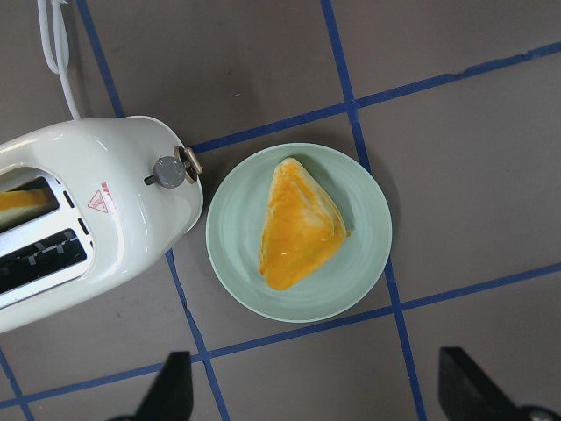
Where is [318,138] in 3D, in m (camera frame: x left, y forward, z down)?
(-0.039, 0.436, -0.077)

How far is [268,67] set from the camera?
0.42m

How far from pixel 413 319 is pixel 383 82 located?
271mm

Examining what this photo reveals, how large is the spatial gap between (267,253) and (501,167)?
0.27 meters

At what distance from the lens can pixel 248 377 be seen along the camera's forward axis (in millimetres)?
499

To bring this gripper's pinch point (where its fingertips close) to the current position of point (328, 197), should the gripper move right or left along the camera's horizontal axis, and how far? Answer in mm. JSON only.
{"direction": "right", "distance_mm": 37}

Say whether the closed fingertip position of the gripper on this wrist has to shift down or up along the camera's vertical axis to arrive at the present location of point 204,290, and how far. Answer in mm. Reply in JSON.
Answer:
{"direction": "down", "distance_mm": 36}

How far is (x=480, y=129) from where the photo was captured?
0.43 metres

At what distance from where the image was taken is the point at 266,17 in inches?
16.20

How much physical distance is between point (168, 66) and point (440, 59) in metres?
0.28

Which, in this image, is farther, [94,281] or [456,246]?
[456,246]

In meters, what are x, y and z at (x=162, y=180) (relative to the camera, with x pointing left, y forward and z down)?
(0.090, 0.307, -0.023)

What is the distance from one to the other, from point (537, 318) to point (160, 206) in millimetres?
445

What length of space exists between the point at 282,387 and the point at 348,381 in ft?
0.27

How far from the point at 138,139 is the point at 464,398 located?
0.943ft

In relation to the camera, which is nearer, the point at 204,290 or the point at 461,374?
the point at 461,374

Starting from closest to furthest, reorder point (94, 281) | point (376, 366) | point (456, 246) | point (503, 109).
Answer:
point (94, 281)
point (503, 109)
point (456, 246)
point (376, 366)

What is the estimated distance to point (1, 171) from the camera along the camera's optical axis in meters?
0.28

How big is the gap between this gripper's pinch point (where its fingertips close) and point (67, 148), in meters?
0.23

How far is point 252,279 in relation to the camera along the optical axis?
46.5 cm

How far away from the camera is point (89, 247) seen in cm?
30.0

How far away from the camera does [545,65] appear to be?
0.42m

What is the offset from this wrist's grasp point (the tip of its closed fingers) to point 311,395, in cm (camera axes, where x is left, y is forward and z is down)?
(-2.4, 34.3, 17.0)

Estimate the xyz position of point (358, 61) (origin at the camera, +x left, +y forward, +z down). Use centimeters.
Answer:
(-7.9, 41.9, -15.3)

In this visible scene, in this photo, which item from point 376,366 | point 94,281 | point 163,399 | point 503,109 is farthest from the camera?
point 376,366

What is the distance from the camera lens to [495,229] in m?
0.45

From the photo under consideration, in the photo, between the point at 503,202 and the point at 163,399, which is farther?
the point at 503,202
